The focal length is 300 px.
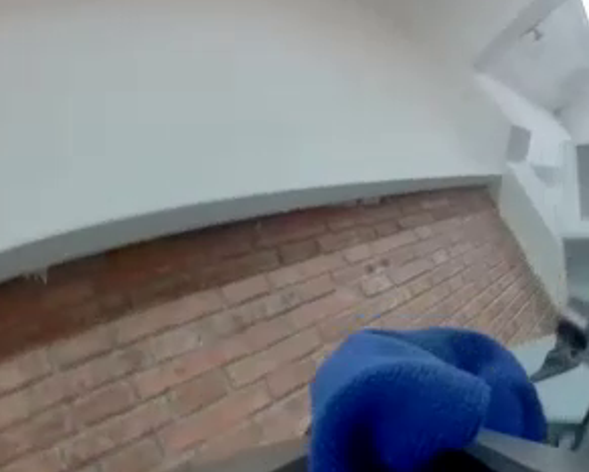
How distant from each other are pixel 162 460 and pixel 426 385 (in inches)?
24.72

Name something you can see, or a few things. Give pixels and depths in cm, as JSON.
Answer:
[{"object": "cloth", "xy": [409, 436], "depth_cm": 6.7}]

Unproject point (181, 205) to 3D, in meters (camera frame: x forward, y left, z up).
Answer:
(0.633, 0.226, 0.062)

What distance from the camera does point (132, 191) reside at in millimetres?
608

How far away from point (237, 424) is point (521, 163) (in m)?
1.940

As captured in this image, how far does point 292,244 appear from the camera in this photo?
85.0 centimetres

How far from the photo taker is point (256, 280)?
0.756 meters

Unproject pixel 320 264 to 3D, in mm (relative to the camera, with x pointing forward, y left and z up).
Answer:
(848, -70, -77)

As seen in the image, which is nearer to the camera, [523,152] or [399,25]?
[523,152]

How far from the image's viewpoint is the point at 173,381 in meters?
0.575

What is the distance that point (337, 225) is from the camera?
94.6 cm

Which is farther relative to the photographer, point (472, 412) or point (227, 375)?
point (227, 375)

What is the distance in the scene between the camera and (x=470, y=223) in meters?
1.282

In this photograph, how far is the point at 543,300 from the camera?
1236mm

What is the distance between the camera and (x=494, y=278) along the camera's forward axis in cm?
114.2

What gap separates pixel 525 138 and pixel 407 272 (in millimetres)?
1349

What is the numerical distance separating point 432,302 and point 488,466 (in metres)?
0.973

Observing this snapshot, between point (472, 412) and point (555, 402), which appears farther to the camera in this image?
point (555, 402)
